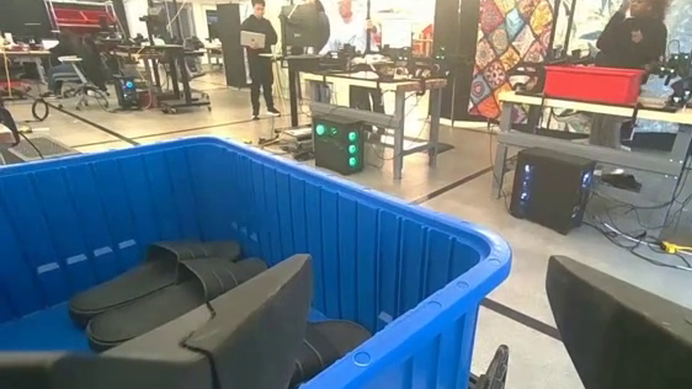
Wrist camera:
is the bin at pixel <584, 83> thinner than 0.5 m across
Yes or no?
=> yes
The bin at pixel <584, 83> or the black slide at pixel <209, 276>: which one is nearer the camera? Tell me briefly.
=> The black slide sits closer.
